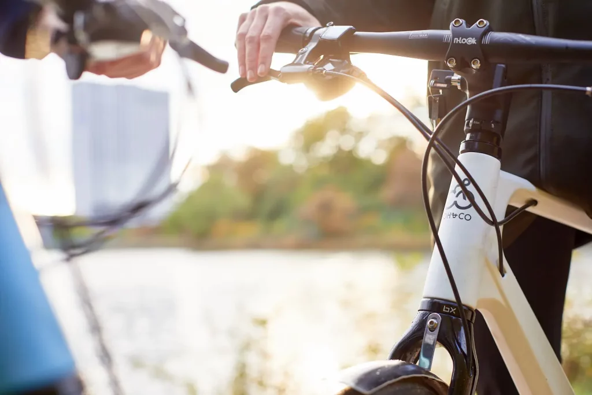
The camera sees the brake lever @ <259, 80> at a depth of 1056 mm.
